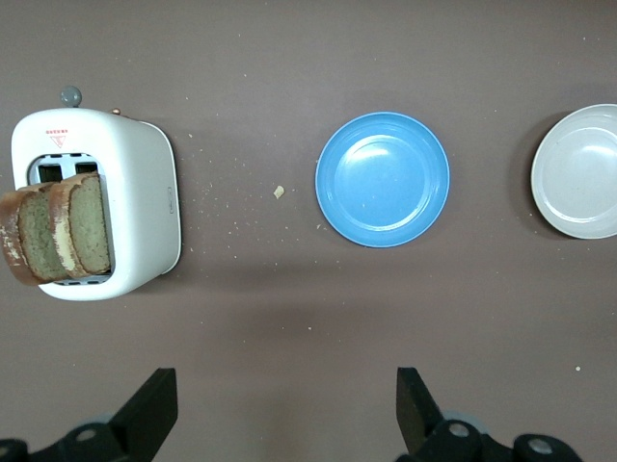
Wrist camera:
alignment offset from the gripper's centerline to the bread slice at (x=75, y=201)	left by 22.6 cm and up by 7.7 cm
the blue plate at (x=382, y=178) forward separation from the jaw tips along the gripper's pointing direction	41.0 cm
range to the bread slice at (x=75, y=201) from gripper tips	32.1 cm
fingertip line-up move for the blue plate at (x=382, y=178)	right by 11.6 cm and up by 11.2 cm
